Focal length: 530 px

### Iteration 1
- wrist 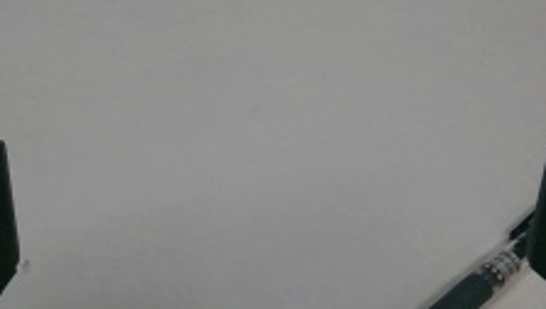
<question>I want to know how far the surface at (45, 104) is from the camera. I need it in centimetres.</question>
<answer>22.6</answer>
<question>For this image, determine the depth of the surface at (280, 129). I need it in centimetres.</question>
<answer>25.1</answer>
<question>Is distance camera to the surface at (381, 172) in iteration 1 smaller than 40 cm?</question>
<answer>Yes</answer>
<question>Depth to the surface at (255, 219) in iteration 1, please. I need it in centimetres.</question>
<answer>21.7</answer>

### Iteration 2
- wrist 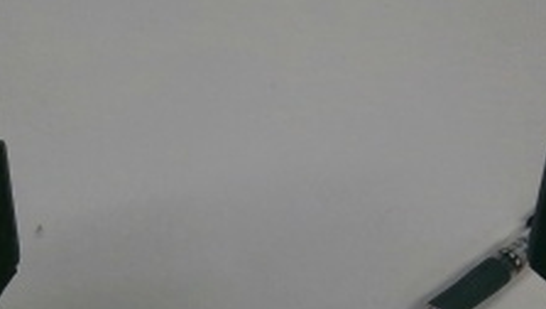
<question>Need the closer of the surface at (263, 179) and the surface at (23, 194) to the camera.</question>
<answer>surface at (23, 194)</answer>
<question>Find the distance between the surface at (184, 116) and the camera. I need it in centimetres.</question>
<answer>22.7</answer>
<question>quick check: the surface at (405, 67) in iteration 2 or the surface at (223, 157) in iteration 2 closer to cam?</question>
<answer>surface at (223, 157) in iteration 2</answer>
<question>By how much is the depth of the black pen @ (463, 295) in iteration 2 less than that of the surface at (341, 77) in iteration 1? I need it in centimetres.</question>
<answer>8.2</answer>
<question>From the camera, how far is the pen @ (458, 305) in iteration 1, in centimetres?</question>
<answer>20.6</answer>
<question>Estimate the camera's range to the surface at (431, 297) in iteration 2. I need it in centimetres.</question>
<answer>20.8</answer>
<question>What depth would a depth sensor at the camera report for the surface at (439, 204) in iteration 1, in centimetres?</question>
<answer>24.6</answer>
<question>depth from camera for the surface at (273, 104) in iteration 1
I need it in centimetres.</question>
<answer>26.0</answer>
